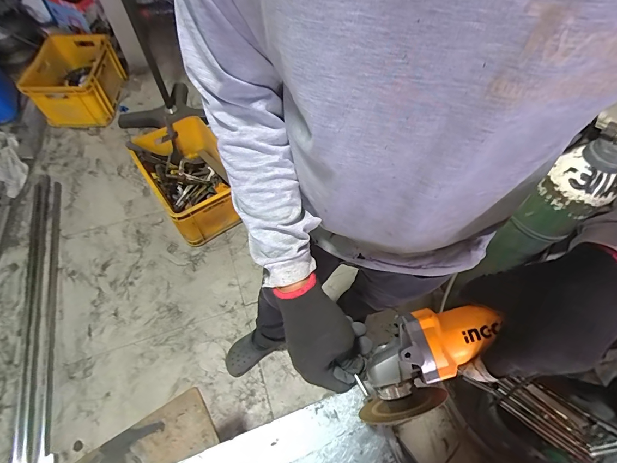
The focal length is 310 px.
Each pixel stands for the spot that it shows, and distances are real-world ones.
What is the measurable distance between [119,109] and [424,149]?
235.4 centimetres

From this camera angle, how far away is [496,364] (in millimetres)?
312

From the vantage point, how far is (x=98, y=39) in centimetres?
198.2

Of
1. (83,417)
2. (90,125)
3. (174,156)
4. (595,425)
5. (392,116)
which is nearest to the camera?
(392,116)

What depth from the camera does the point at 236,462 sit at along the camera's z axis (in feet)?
1.181

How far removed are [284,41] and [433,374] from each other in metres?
0.329

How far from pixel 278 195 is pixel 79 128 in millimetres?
2150

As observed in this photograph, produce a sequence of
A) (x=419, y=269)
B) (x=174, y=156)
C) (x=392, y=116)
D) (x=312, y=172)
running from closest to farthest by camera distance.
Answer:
1. (x=392, y=116)
2. (x=312, y=172)
3. (x=419, y=269)
4. (x=174, y=156)

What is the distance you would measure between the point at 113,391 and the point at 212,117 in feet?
4.240

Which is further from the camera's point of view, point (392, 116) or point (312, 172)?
point (312, 172)

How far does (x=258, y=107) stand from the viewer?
329 mm

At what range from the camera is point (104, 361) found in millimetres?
1251

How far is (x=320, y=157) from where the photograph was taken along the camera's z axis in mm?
286

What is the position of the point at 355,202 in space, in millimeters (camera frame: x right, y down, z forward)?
(49, -30, 330)

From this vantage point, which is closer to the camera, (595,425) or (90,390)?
(595,425)

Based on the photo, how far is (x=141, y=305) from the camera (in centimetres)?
135.0

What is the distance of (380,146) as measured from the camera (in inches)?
9.71

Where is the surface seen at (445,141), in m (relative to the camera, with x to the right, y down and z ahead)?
(0.099, -0.065, 0.227)

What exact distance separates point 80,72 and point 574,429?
317.2cm

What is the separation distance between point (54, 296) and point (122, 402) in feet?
1.944

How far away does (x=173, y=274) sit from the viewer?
143.1 cm

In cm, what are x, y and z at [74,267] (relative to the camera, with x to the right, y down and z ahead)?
(-107.7, 16.7, 144.0)

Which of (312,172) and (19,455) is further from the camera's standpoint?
(19,455)
